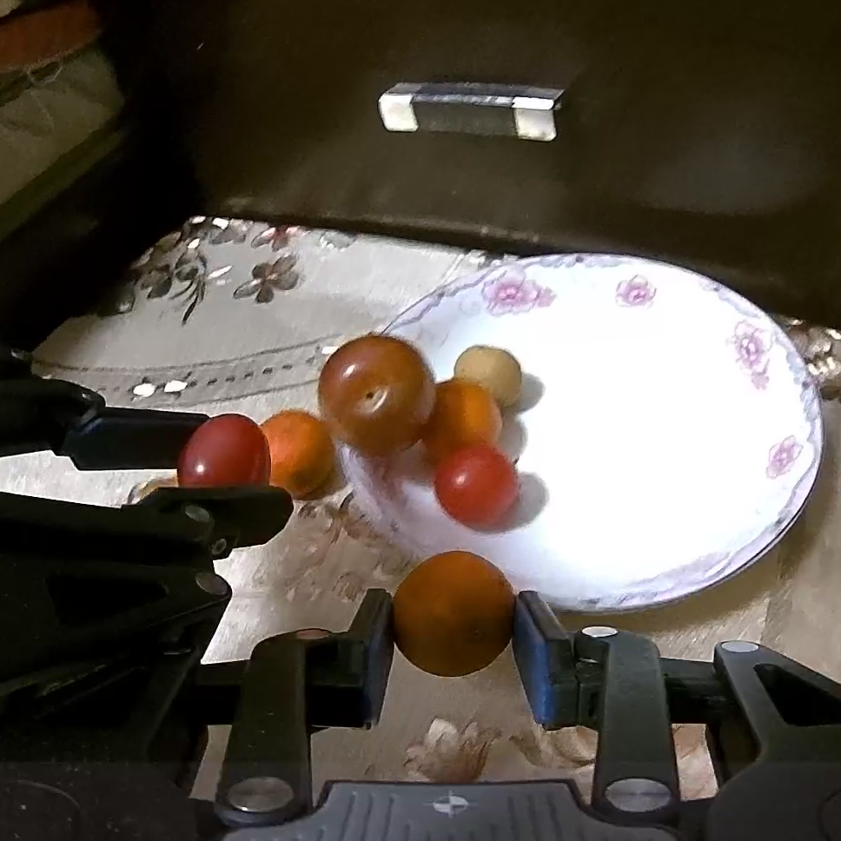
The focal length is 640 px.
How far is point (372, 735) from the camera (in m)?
0.190
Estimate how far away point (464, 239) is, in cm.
35.1
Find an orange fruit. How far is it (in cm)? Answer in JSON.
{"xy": [452, 612], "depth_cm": 12.8}
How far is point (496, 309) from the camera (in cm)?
29.1
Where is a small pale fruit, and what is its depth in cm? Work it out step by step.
Position in the image: (487, 374)
Opposite edges: (461, 353), (521, 391)
Size in the image = sqrt((521 - 461)^2 + (391 - 353)^2) = 71 px
Physical size ≈ 2.8 cm
Distance = focal length * physical size / size in the image = 640 * 2.8 / 71 = 25.2 cm
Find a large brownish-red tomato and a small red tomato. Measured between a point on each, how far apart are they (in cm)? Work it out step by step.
Large brownish-red tomato: at (374, 394), depth ≈ 20.6 cm
Small red tomato: at (475, 486), depth ≈ 21.4 cm
Difference in the image plane ≈ 4.4 cm
Depth difference = 21.4 - 20.6 = 0.8 cm
Distance = sqrt(difference in the image plane^2 + depth difference^2) = sqrt(4.4^2 + 0.8^2) = 4.5 cm
